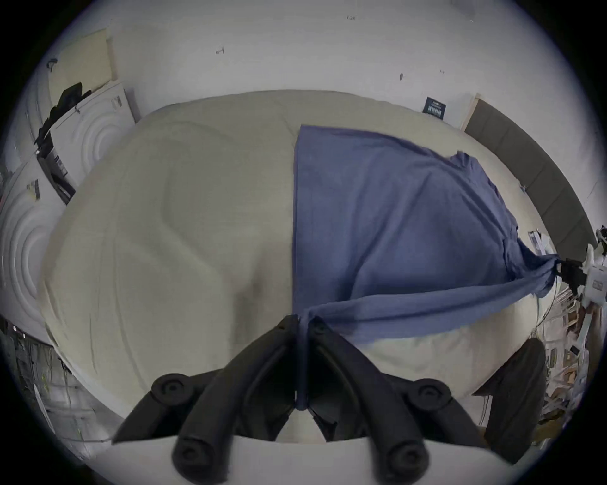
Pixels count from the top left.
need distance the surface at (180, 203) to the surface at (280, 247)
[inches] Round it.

7 in

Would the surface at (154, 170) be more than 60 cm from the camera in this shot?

no

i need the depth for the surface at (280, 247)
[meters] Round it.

0.20 m

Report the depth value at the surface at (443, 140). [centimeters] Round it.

48 cm

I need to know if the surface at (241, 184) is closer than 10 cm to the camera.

no

